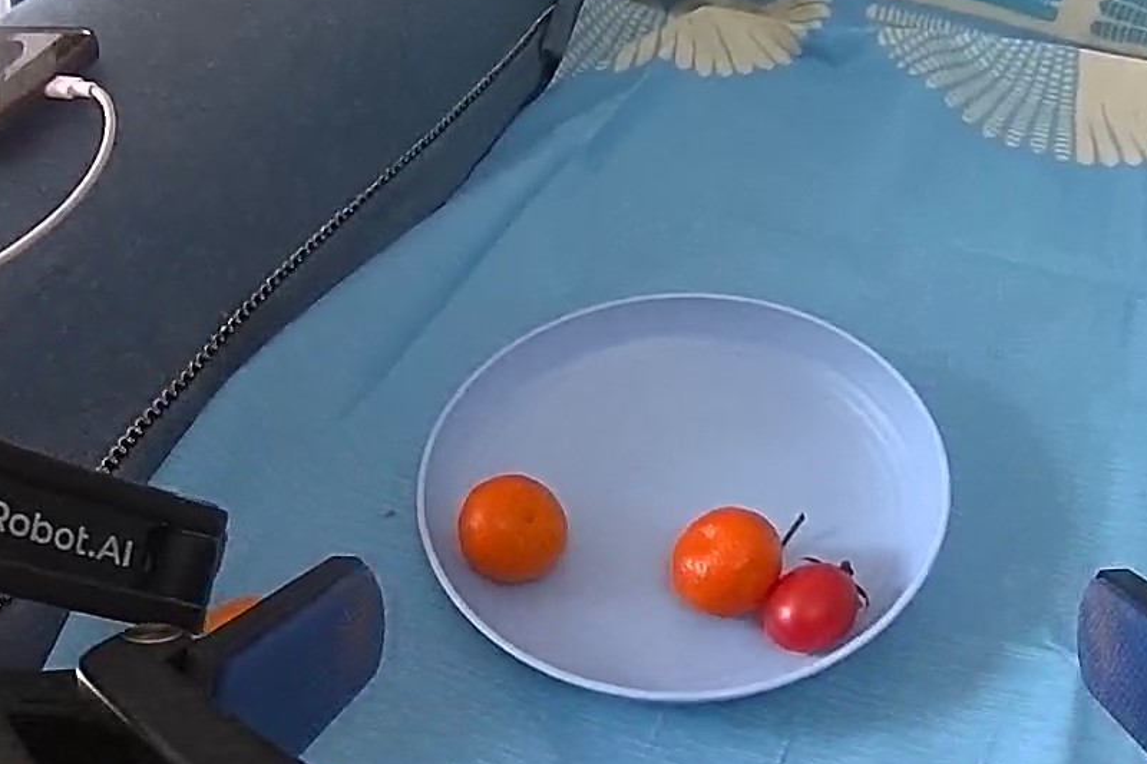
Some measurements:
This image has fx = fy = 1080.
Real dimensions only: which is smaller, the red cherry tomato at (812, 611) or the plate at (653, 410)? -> the red cherry tomato
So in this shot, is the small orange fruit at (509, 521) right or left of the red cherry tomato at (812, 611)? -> left
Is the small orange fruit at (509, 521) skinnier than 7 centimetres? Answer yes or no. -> yes
